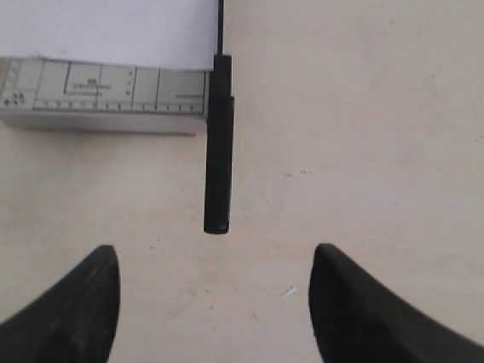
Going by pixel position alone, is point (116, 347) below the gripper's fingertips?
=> Yes.
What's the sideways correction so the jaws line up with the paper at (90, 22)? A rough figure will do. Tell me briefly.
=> Should be 4 inches to the left.
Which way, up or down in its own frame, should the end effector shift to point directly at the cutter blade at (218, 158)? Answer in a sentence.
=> You'd move down.
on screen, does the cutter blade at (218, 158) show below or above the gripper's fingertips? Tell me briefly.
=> In the camera image, the cutter blade at (218, 158) is above the gripper's fingertips.
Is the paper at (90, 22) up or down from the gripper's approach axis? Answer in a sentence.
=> Shift up.
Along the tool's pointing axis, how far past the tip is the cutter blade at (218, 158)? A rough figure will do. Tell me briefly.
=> About 7 inches along the axis.
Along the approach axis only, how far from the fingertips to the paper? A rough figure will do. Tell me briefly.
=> Roughly 12 inches.
